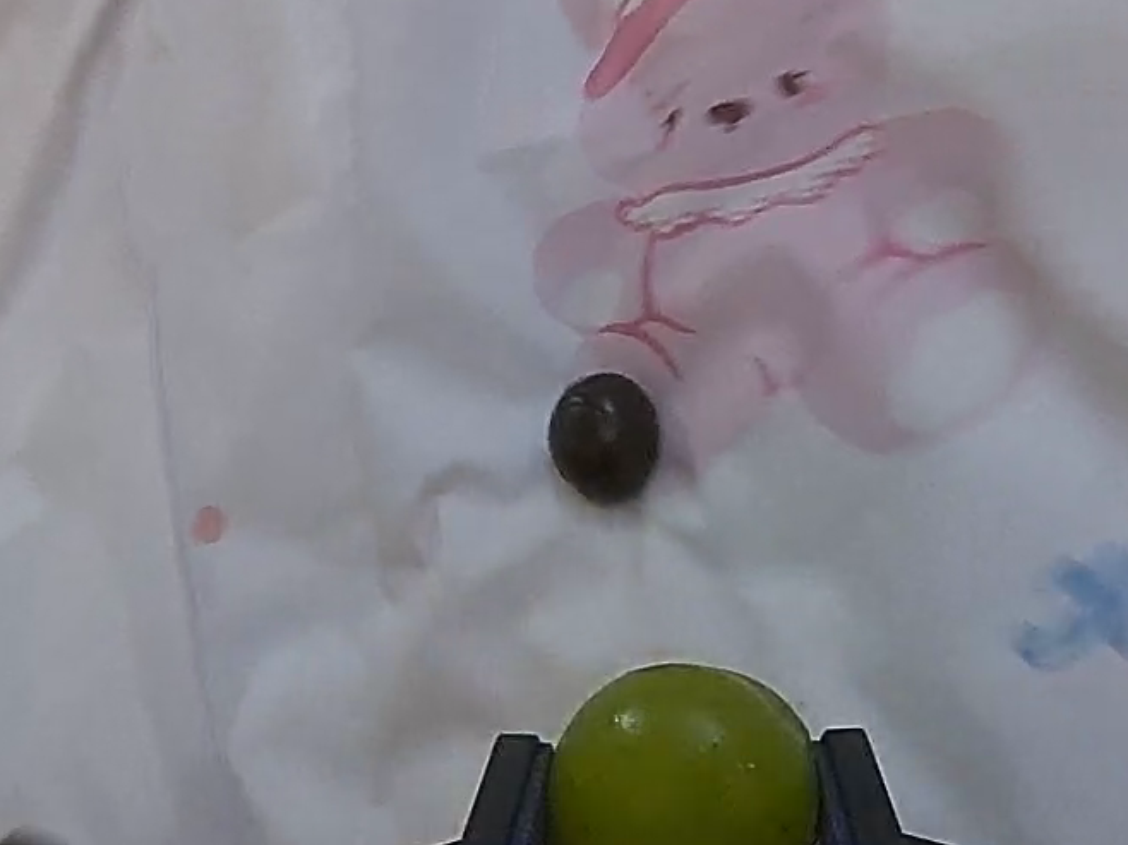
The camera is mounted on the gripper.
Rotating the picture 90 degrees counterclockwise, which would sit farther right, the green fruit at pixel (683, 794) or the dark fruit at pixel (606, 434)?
The green fruit.
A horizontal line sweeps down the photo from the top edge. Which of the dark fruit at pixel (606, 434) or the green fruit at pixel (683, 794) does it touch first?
The dark fruit.
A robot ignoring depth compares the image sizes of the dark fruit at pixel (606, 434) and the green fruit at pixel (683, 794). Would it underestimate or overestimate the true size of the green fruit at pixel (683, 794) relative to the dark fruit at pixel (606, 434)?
Overestimate.
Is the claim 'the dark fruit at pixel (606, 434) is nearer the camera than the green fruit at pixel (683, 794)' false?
Yes.
